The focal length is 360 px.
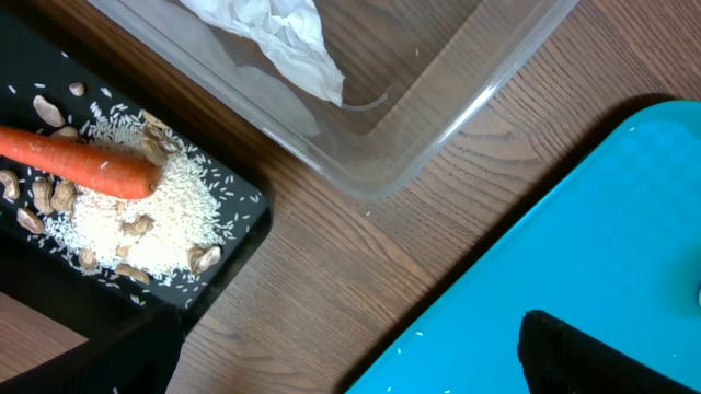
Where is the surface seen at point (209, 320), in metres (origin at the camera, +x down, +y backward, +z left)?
(0.109, -0.316, 0.126)

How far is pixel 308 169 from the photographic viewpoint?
10.50 inches

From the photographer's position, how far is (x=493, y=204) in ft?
0.900

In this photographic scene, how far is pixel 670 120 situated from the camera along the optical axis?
0.809 ft

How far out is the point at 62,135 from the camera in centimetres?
24.9

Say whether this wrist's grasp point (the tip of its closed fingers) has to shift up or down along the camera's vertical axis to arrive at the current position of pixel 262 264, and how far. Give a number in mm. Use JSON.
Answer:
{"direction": "down", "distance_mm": 22}

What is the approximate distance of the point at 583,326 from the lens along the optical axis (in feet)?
1.010

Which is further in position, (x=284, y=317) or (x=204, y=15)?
(x=284, y=317)

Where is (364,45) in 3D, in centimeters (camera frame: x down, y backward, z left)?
(-10.1, -23.6, -0.8)

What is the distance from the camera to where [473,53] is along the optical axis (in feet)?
0.779

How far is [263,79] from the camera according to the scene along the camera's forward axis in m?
0.237

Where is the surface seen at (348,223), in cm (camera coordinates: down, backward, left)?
(2.1, -28.2, 0.2)

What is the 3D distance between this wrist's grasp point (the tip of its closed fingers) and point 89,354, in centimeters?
5.6

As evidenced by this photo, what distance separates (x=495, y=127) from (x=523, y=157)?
0.103 ft

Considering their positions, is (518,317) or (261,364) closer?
(518,317)

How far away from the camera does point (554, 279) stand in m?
0.292

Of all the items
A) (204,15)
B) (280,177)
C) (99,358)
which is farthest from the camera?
(280,177)

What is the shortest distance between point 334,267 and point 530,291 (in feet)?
0.543

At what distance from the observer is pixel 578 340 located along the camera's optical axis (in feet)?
0.243

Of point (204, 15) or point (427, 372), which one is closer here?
point (204, 15)

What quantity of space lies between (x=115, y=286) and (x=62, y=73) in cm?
17.1

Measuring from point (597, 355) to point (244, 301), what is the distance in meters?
0.284

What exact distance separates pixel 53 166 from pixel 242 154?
0.123m

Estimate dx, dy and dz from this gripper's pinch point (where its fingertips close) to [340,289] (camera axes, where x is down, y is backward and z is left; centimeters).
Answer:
(4.4, -20.8, 0.9)

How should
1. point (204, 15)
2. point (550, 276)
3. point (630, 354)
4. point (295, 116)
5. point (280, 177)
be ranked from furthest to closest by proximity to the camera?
1. point (630, 354)
2. point (550, 276)
3. point (280, 177)
4. point (295, 116)
5. point (204, 15)

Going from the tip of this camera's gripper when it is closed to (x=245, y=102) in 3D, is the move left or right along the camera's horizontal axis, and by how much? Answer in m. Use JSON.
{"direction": "left", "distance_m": 0.046}

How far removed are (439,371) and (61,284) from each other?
331 mm
